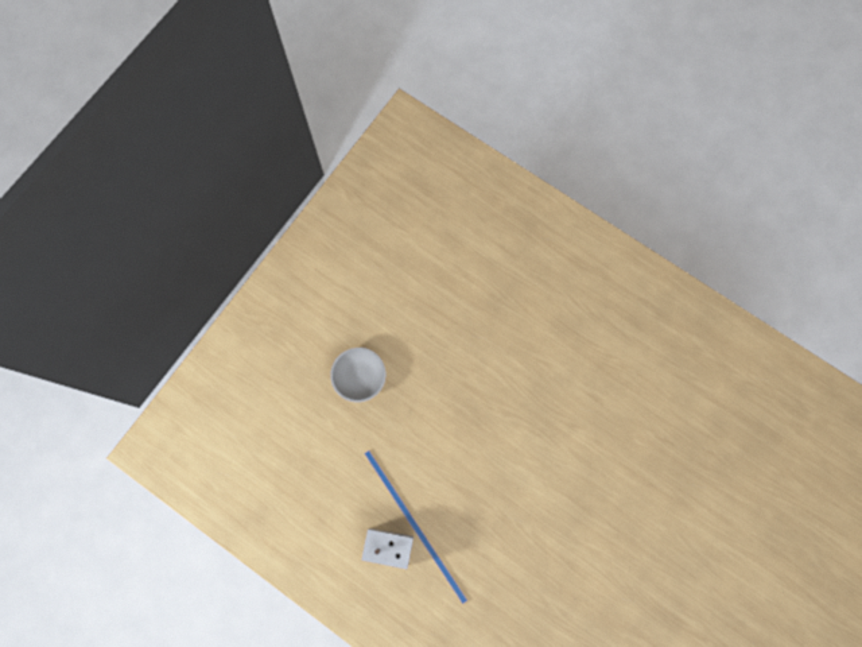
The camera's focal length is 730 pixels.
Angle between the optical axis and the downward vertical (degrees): 13
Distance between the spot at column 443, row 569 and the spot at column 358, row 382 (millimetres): 292
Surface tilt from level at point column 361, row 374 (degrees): 0
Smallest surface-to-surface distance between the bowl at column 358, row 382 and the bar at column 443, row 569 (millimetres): 71
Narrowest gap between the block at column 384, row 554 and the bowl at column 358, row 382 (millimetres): 176
